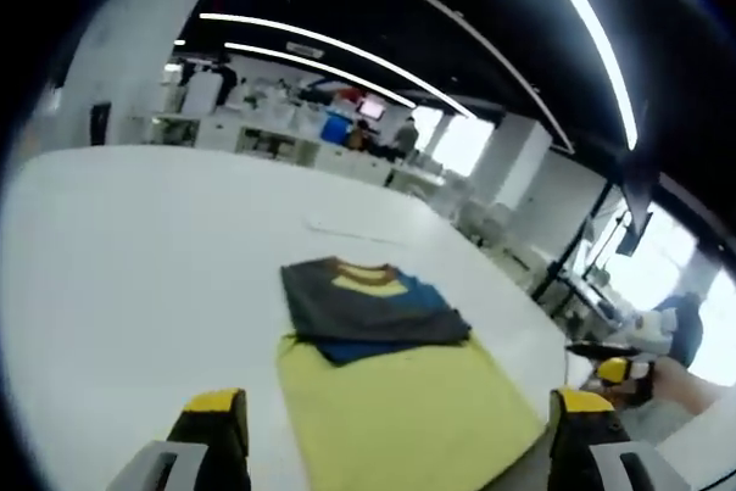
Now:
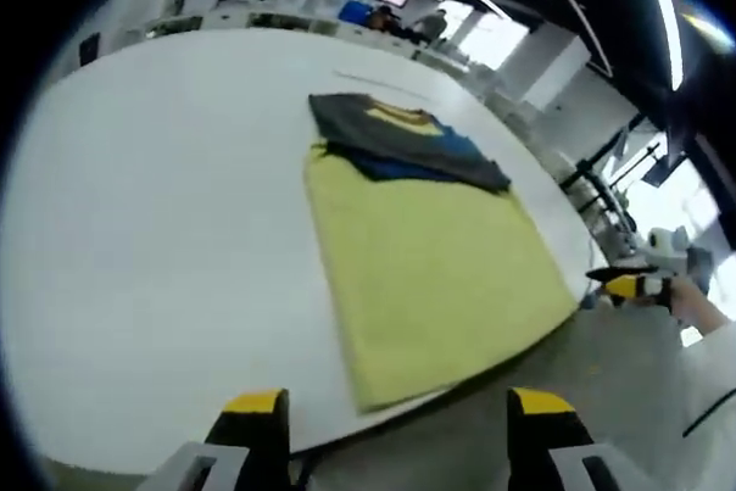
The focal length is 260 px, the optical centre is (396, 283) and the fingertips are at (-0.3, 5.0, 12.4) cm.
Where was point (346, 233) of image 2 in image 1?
[314, 422]
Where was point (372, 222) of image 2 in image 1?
[335, 410]
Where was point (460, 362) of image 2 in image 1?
out of view
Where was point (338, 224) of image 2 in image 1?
[307, 415]
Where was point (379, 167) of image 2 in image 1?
[342, 351]
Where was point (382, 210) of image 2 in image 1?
[346, 396]
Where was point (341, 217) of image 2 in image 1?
[310, 409]
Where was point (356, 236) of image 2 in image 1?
[322, 425]
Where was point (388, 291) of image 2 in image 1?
[351, 466]
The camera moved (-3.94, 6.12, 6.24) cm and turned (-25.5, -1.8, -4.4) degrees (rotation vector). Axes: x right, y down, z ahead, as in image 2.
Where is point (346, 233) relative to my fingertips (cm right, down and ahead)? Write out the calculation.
Same point in image 1: (314, 422)
Lens distortion: too large to triangulate
Estimated depth ≈ 19.3 cm
Right of the camera ≈ -3.8 cm
Down from the camera ≈ -3.9 cm
From the fingertips = (right, down, depth) − fingertips = (-3.8, -3.9, 19.3) − (-0.3, 5.0, 12.4) = (-3.5, -8.9, 6.9) cm
Would closing now pinch that exact spot? no
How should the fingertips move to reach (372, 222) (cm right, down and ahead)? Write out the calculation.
Same point in image 1: (335, 410)
Lens distortion: too large to triangulate
Estimated depth ≈ 21.2 cm
Right of the camera = (x − centre x) × depth ÷ focal length = (372 − 396) × 21.2 ÷ 260 = -2.0 cm
Down from the camera = (y − centre y) × depth ÷ focal length = (222 − 283) × 21.2 ÷ 260 = -5.0 cm
From the fingertips = (right, down, depth) − fingertips = (-2.0, -5.0, 21.2) − (-0.3, 5.0, 12.4) = (-1.7, -10.0, 8.8) cm
Would closing now pinch that exact spot? no
